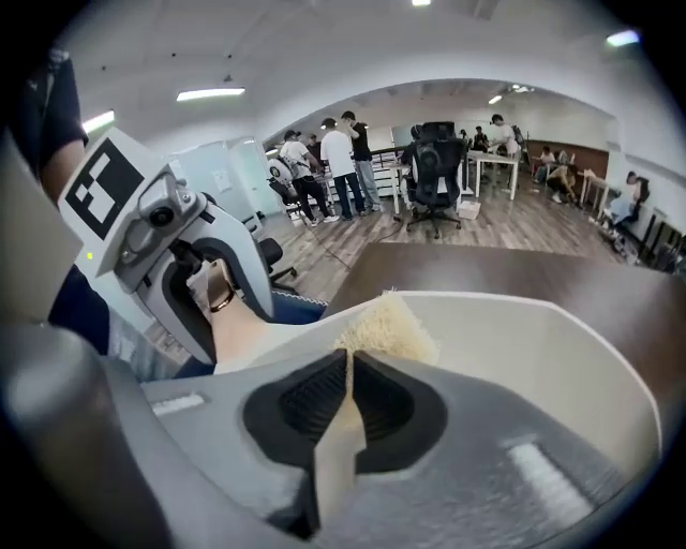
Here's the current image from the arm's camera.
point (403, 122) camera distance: 2.9 m.
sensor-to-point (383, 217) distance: 2.4 m.
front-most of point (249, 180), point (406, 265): Point (406, 265).
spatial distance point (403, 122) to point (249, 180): 4.0 m.
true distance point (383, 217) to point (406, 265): 2.3 m.
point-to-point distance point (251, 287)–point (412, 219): 2.4 m.
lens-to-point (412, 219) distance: 2.2 m.
